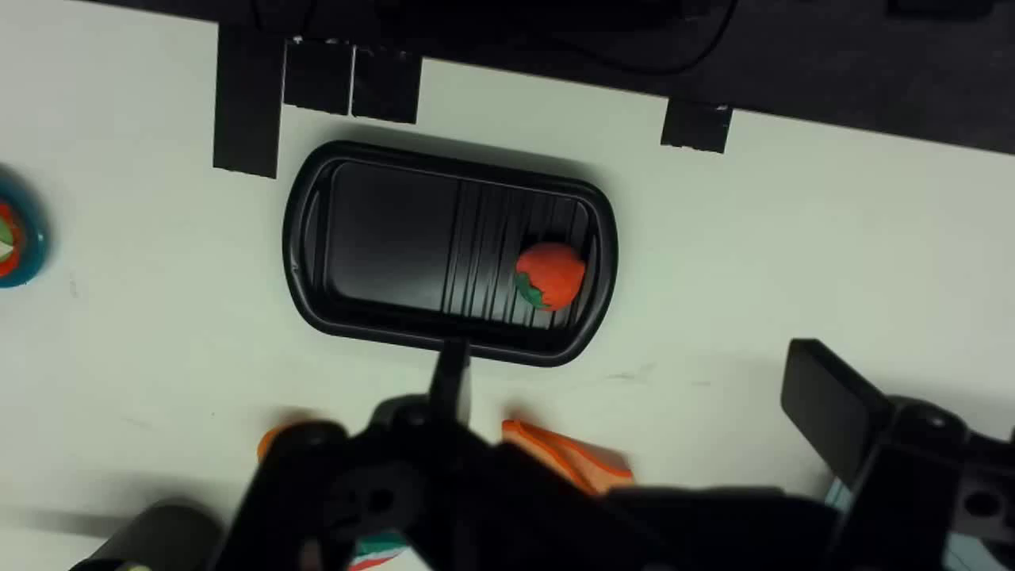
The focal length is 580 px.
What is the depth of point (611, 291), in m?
0.452
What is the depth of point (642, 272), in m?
0.479
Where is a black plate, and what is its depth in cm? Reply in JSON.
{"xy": [410, 227], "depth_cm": 47.2}
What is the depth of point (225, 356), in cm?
51.0
